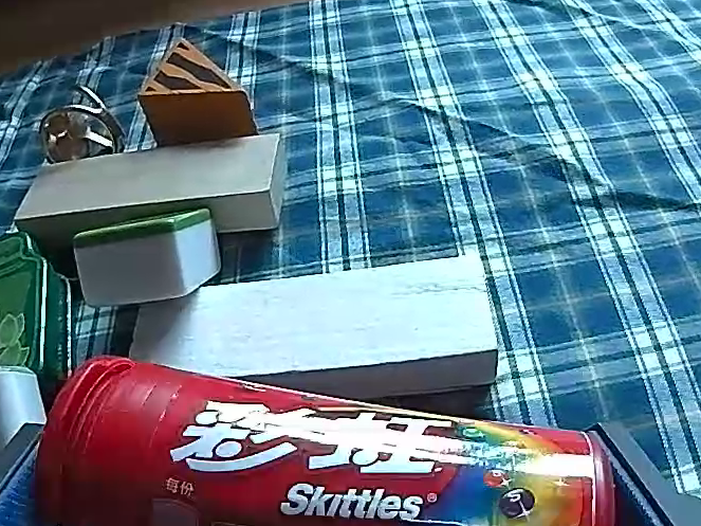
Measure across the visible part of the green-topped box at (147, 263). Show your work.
True span ≈ 2.1 cm
Endpoints: (139, 220), (155, 301)
Apparent span = √((155 − 139)² + (301 − 220)²) = 83 px
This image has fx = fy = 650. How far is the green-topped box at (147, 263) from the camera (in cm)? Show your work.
Depth = focal length × true span ÷ apparent span = 650 × 2.1 ÷ 83 = 16.4 cm
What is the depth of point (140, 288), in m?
0.159
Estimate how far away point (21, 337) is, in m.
0.163
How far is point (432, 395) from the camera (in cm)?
15.3
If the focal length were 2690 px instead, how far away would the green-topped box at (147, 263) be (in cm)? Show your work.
Depth = focal length × true span ÷ apparent span = 2690 × 2.1 ÷ 83 = 68.1 cm
